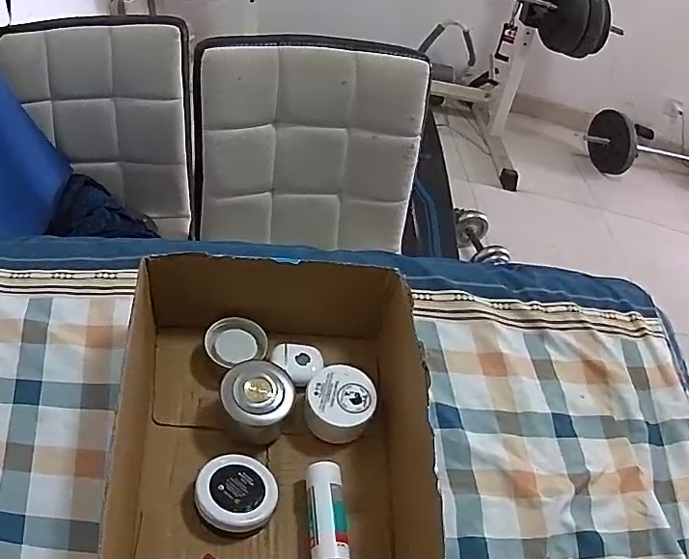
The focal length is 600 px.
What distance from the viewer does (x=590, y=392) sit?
0.697 meters

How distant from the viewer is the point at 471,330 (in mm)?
722

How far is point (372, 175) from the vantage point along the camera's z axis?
1.123 m

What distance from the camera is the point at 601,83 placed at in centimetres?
257.8

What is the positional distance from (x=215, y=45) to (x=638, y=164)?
2.490 metres

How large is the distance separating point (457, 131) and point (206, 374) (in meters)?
2.120

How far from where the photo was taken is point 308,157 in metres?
1.084

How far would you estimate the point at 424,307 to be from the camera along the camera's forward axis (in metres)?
0.728

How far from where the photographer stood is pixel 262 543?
0.500 metres

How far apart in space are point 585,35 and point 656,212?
3.131 ft

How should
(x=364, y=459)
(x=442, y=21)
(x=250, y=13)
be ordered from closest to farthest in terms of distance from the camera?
(x=364, y=459) < (x=250, y=13) < (x=442, y=21)

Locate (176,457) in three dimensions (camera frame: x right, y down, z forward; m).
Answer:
(-0.162, 0.172, 0.540)

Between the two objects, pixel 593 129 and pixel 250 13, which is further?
pixel 593 129

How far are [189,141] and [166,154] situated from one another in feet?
0.179

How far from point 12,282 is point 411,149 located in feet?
2.412

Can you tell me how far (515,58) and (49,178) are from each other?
6.142ft

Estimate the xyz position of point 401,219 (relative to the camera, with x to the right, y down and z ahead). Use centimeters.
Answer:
(11.8, -12.3, 119.7)

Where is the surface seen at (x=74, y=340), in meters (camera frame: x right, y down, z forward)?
(-0.296, 0.063, 0.605)

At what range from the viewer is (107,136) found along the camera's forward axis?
1.094m

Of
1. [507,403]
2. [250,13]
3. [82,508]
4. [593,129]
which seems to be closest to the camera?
[82,508]

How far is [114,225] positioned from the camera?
1.096 m

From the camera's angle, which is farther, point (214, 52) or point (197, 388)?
point (214, 52)

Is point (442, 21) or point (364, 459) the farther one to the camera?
point (442, 21)
